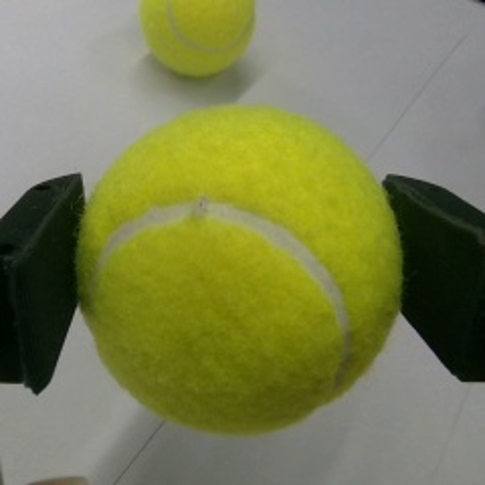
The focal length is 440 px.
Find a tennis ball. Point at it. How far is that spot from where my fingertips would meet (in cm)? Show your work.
Where the fingertips would meet: pixel (223, 223), depth ≈ 10.8 cm
Tennis ball: pixel (197, 29), depth ≈ 22.9 cm
Forward = object depth - fingertip depth = 22.9 - 10.8 = 12.1 cm
Right of the fingertips ≈ -0.8 cm
Down from the fingertips ≈ -10.7 cm
Distance = √(forward² + right² + down²) = √(12.1² + (-0.8)² + (-10.7)²) = 16.2 cm
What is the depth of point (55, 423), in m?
0.161
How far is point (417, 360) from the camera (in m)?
0.189
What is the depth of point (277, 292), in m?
0.076
